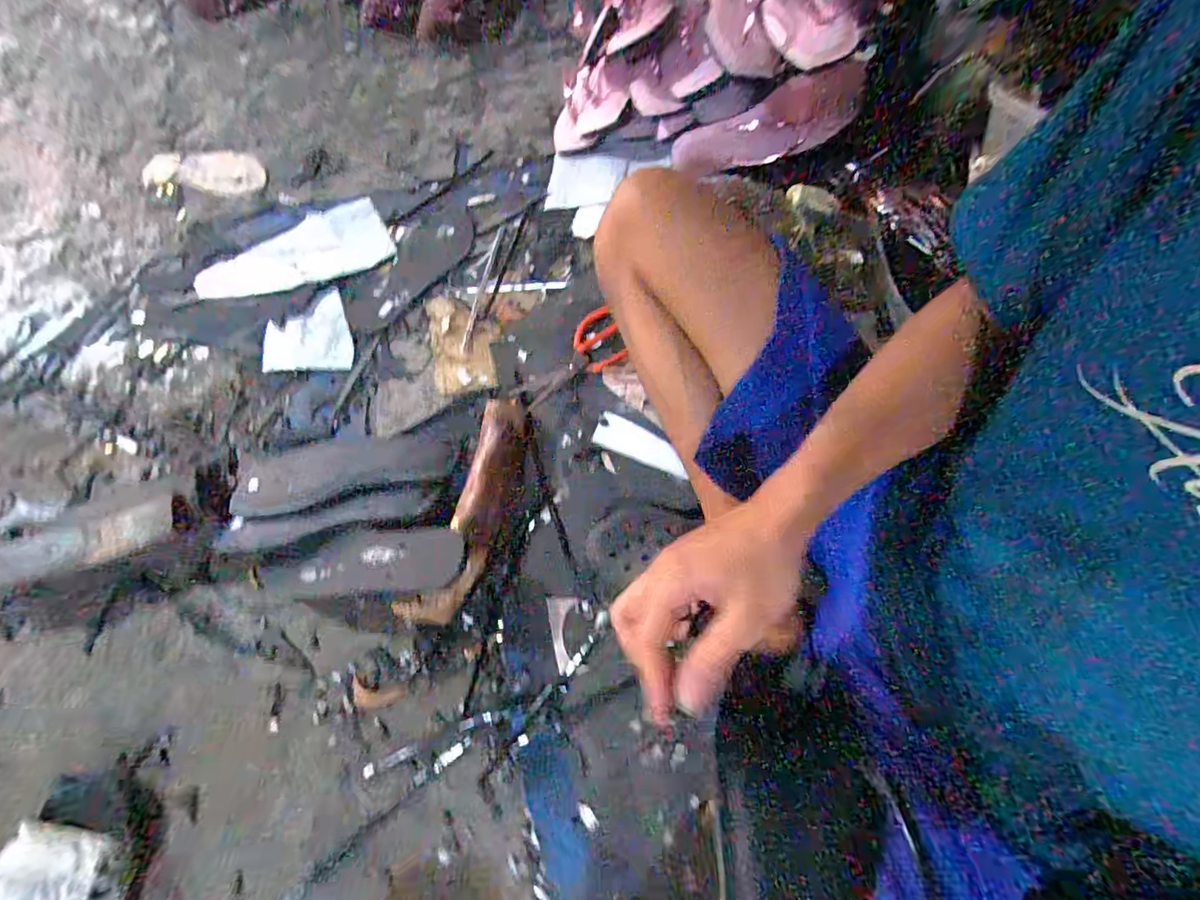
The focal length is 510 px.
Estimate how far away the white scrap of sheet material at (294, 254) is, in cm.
78.0
